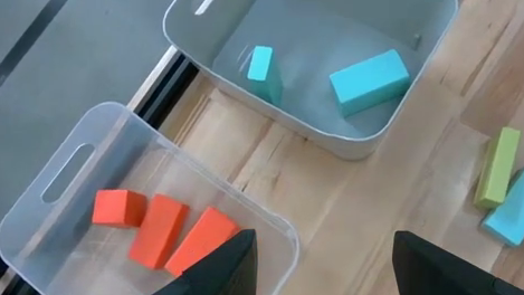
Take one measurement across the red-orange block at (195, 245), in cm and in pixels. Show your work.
Real size ≈ 6.3 cm
Edges: (170, 271), (226, 215)
Size in the image = √((226 - 170)² + (271 - 215)²) = 79 px
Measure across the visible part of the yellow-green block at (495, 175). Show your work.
Real size ≈ 6.5 cm
Edges: (487, 207), (508, 127)
Size in the image = √((508 - 487)² + (207 - 127)²) = 83 px
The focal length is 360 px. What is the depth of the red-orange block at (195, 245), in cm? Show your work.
Depth = focal length × real size / size in the image = 360 × 6.3 / 79 = 28.7 cm
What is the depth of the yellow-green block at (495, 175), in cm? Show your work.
Depth = focal length × real size / size in the image = 360 × 6.5 / 83 = 28.2 cm
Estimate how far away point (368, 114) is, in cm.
32.7
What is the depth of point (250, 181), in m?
0.330
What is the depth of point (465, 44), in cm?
33.4
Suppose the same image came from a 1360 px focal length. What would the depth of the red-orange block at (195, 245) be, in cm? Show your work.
Depth = focal length × real size / size in the image = 1360 × 6.3 / 79 = 108.5 cm
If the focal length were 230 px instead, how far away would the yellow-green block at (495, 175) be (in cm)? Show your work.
Depth = focal length × real size / size in the image = 230 × 6.5 / 83 = 18.0 cm
